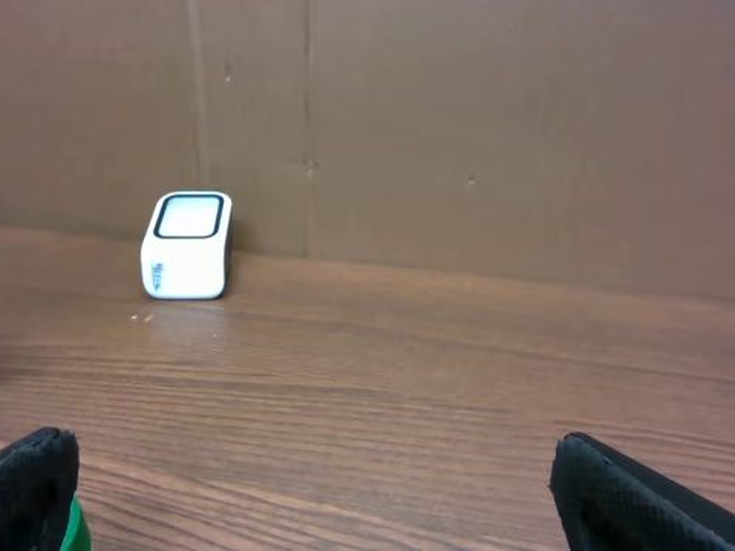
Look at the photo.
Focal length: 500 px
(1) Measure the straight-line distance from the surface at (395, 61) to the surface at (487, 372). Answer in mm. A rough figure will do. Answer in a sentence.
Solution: The Euclidean distance from the surface at (395, 61) to the surface at (487, 372) measures 338 millimeters.
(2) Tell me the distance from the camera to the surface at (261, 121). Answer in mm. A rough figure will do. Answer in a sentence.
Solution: Measured from the camera, the surface at (261, 121) is 592 millimeters away.
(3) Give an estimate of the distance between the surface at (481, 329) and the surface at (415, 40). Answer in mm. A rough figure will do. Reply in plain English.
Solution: Straight-line distance, the surface at (481, 329) to the surface at (415, 40): 310 millimeters.
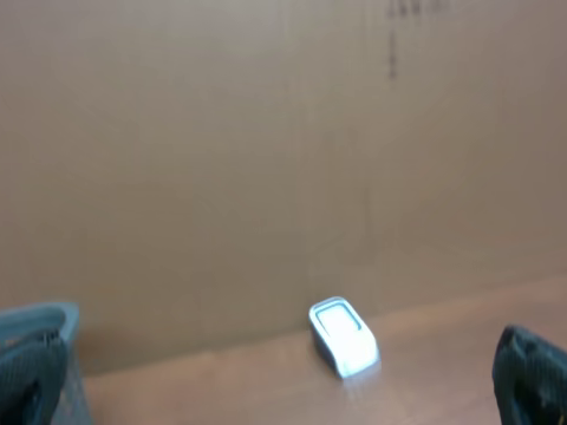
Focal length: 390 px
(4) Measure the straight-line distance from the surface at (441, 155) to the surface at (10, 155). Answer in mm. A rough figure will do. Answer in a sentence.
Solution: The Euclidean distance from the surface at (441, 155) to the surface at (10, 155) measures 800 millimeters.
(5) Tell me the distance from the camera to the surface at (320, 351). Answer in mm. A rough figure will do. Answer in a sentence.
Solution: Measured from the camera, the surface at (320, 351) is 775 millimeters away.
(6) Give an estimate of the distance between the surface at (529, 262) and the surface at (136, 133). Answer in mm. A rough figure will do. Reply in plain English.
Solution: Straight-line distance, the surface at (529, 262) to the surface at (136, 133): 936 millimeters.
